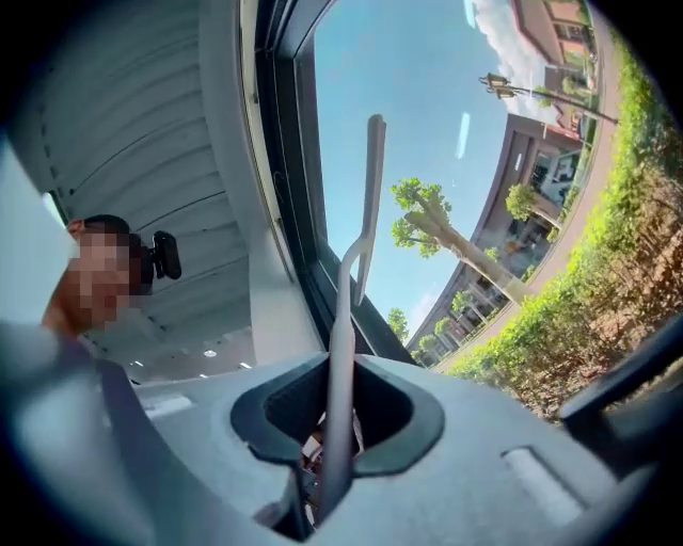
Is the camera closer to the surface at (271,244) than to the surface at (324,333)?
No
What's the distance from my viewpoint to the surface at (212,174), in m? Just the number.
0.938
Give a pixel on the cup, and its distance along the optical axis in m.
Not found
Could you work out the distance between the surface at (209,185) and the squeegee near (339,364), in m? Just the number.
1.591
